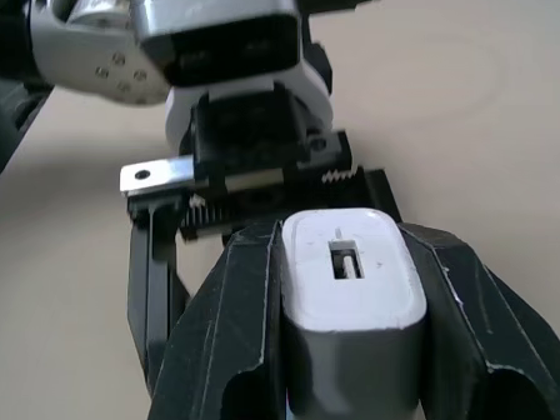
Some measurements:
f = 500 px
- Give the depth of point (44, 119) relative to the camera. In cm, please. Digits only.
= 35.0
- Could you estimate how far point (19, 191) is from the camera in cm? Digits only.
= 28.5
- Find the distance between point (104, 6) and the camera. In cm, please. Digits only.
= 20.8
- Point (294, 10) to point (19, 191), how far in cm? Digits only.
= 22.9
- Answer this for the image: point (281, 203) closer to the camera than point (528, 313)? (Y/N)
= N
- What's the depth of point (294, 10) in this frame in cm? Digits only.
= 11.9
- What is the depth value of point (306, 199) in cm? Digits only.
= 17.0
